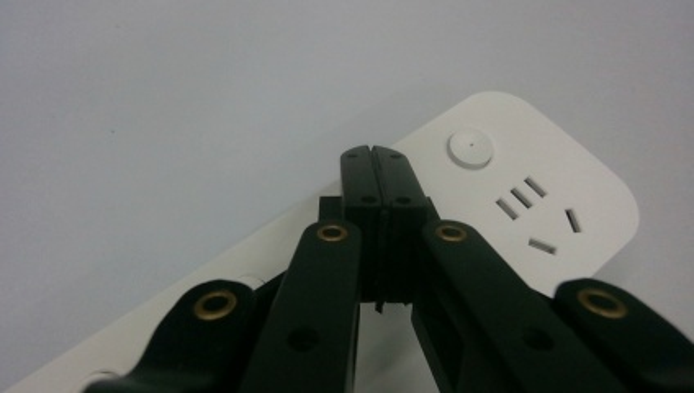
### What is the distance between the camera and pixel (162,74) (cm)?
18.1 cm.

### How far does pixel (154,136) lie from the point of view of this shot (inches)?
6.4 in, roughly.

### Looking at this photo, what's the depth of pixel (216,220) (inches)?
5.7 in.

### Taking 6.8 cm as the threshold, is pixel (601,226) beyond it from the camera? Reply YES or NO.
YES

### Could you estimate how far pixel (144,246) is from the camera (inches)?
Its depth is about 5.5 in.

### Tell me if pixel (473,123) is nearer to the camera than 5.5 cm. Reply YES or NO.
NO

